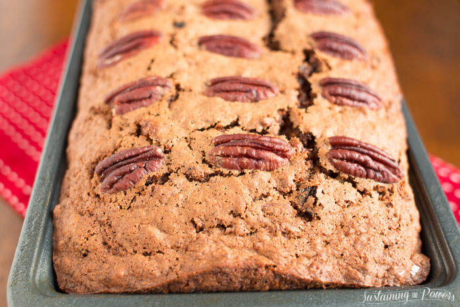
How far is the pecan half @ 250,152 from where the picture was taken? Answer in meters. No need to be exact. 0.21 m
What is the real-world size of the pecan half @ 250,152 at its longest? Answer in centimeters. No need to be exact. 3 cm
